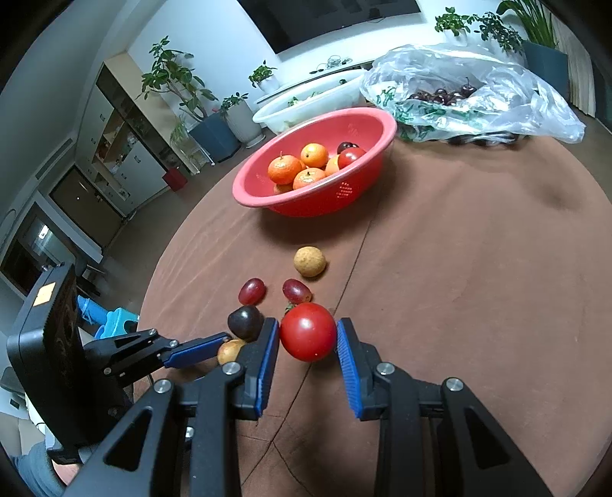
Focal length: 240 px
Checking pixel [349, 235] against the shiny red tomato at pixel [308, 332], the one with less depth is the shiny red tomato at pixel [308, 332].
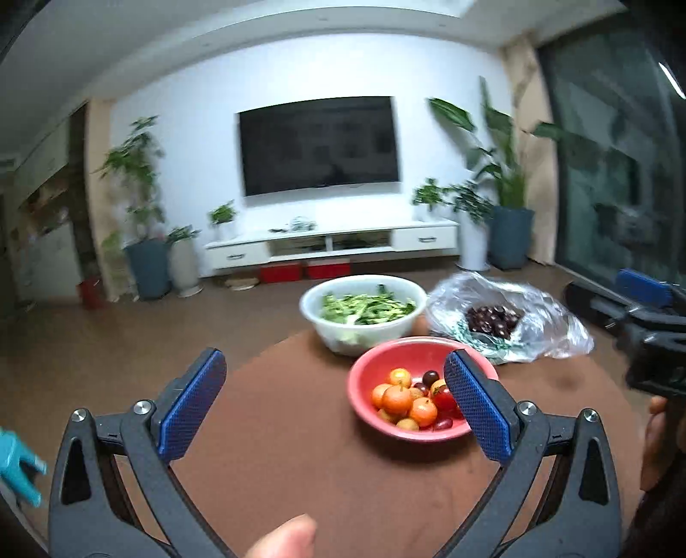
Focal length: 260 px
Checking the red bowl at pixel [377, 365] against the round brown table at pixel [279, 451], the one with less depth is the round brown table.
